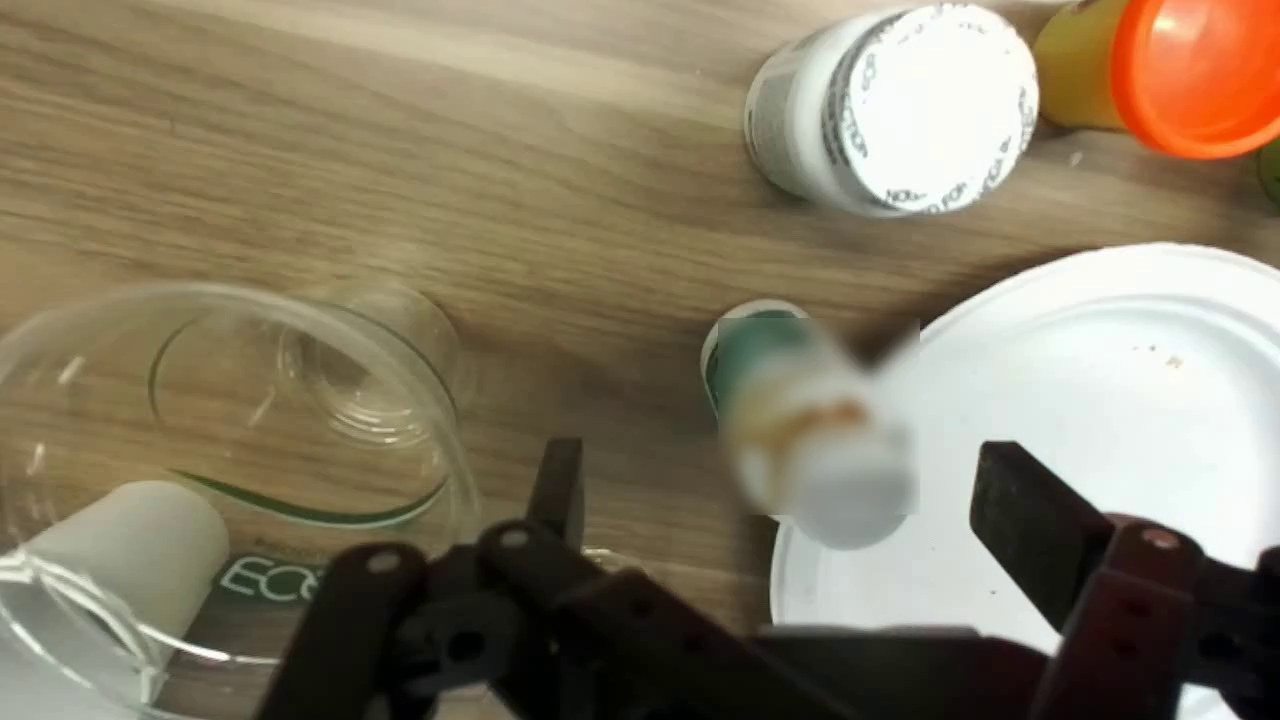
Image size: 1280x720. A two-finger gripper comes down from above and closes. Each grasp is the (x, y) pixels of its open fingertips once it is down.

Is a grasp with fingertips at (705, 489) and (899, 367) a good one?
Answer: Yes

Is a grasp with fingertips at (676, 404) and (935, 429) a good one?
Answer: Yes

